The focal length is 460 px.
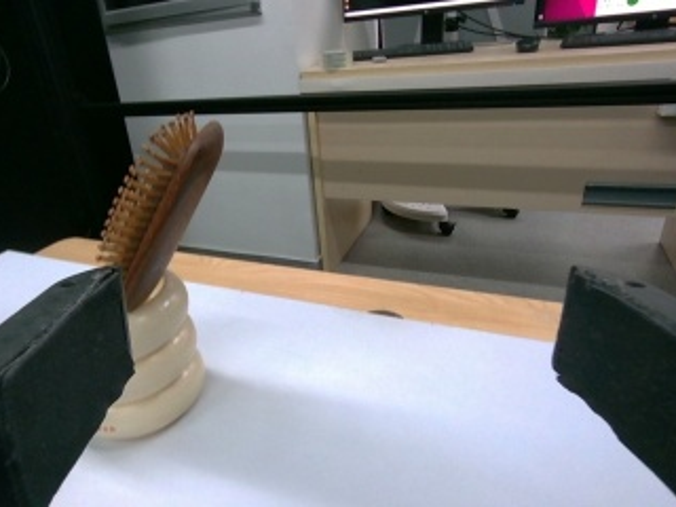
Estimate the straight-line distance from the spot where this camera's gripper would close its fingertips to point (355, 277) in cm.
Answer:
42.9

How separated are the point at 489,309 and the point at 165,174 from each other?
13.66 inches

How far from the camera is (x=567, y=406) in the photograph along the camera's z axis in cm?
33.3

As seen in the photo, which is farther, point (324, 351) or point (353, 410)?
point (324, 351)

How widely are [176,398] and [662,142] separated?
1323mm

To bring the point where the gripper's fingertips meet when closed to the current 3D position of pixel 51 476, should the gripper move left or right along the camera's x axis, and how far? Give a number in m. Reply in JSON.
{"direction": "left", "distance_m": 0.043}

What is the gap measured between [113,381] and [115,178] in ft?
5.320

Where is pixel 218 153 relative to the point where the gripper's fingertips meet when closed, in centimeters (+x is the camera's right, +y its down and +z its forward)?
(-6.9, -6.8, 15.2)

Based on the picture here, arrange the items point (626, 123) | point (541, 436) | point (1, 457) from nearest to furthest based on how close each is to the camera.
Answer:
1. point (1, 457)
2. point (541, 436)
3. point (626, 123)

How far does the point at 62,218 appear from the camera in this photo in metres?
1.555

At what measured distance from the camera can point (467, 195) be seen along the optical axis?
1.436 meters

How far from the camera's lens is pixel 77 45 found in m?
1.328

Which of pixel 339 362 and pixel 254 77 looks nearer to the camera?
pixel 339 362

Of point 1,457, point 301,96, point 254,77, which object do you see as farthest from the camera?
point 254,77

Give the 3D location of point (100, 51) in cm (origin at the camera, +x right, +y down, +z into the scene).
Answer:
(-72.0, -61.2, 132.4)

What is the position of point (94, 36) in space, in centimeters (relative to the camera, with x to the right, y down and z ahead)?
(-73.0, -65.0, 130.7)

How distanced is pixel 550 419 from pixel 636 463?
0.165 ft

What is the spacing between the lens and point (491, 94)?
969mm

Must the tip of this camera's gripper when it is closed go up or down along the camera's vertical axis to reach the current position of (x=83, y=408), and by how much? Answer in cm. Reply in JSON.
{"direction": "down", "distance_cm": 1.8}

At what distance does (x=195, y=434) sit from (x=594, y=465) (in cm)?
25.9

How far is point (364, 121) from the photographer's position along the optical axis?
56.33 inches

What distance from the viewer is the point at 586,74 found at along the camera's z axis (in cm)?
111.5

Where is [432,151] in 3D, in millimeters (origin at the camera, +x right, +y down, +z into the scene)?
(278, -307, 1405)

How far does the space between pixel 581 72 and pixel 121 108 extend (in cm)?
123.2

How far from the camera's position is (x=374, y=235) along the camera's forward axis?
202.1 cm

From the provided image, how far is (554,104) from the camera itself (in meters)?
0.946

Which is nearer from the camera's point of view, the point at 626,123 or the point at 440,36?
the point at 626,123
